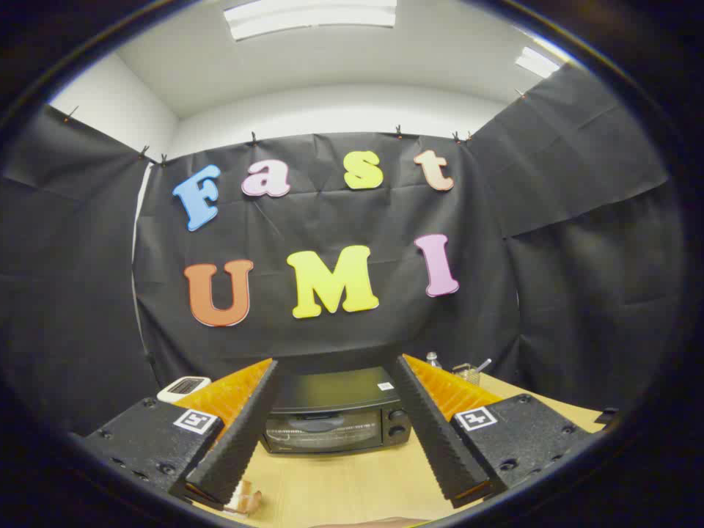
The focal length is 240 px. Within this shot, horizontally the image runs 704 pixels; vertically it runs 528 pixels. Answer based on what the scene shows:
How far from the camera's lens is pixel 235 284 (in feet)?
2.86

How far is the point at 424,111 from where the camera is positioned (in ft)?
4.45

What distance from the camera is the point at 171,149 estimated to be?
1.06 m

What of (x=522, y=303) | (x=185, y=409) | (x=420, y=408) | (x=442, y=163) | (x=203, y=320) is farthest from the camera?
(x=442, y=163)

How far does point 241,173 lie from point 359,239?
71.0cm

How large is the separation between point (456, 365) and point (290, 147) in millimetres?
1504

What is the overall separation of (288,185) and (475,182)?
101.8 cm

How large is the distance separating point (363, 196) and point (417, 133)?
725 mm

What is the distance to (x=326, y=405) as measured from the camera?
41.9 centimetres

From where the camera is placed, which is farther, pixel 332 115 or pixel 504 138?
pixel 332 115

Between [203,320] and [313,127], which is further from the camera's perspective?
[313,127]

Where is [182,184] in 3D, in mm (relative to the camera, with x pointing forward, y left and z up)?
(931, 875, 489)

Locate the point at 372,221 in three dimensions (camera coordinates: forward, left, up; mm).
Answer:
(1055, -96, 219)

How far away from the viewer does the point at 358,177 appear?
3.595 ft

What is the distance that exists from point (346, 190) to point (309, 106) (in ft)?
2.99

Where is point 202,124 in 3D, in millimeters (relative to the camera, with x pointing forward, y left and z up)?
(1165, 1086, 1211)

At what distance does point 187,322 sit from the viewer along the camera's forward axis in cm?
76.9

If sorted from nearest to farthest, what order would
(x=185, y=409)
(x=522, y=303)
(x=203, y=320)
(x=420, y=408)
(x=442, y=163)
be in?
1. (x=185, y=409)
2. (x=420, y=408)
3. (x=203, y=320)
4. (x=522, y=303)
5. (x=442, y=163)

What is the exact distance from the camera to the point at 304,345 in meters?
0.86

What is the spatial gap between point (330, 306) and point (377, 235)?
0.41 meters

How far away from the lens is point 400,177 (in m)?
1.13

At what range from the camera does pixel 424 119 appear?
1321 mm
